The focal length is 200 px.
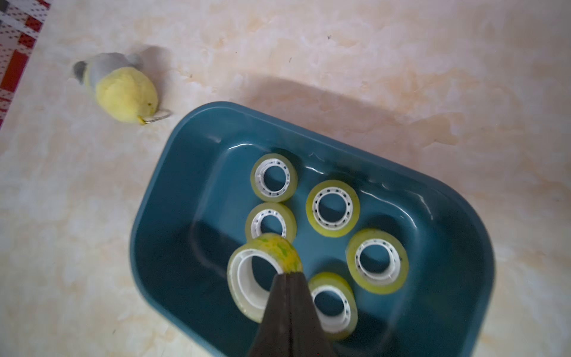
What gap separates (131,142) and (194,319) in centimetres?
22.5

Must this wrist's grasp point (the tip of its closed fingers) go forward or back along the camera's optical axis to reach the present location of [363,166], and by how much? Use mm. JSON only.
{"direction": "forward", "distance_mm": 56}

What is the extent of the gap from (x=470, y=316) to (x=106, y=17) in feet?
1.711

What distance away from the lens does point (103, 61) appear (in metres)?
0.218

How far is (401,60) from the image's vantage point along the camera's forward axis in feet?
0.671

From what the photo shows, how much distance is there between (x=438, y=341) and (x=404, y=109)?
0.178 metres

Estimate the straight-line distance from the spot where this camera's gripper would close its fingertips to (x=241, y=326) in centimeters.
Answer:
10.3

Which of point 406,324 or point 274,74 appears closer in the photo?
point 406,324

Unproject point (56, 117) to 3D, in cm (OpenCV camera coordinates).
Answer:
(-34.4, -8.3, 29.9)

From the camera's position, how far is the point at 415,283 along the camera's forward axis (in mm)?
175

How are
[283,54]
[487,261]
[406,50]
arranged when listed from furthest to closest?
1. [283,54]
2. [406,50]
3. [487,261]

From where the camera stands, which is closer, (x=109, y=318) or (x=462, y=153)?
(x=462, y=153)

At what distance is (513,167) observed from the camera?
0.172m

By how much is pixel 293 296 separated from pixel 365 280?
0.119m

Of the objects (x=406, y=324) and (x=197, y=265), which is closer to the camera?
(x=406, y=324)

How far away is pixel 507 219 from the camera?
169mm

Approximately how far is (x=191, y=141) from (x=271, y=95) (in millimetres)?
101

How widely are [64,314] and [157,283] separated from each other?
0.697 ft

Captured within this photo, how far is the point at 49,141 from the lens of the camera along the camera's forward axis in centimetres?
29.6

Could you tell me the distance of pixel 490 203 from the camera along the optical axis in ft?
0.565

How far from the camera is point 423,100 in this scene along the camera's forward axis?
0.195 m

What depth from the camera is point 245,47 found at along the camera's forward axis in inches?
9.67

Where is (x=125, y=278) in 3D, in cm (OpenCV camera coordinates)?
(-19.3, 11.5, 24.1)

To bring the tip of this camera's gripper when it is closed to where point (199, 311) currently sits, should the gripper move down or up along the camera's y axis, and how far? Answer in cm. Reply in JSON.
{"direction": "down", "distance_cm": 5.2}

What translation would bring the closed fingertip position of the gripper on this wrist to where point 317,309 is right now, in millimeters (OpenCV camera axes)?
(29, 63, 89)

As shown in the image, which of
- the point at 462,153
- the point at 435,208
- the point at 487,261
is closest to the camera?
the point at 487,261

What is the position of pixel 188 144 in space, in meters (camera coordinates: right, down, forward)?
(-0.088, -0.028, 0.183)
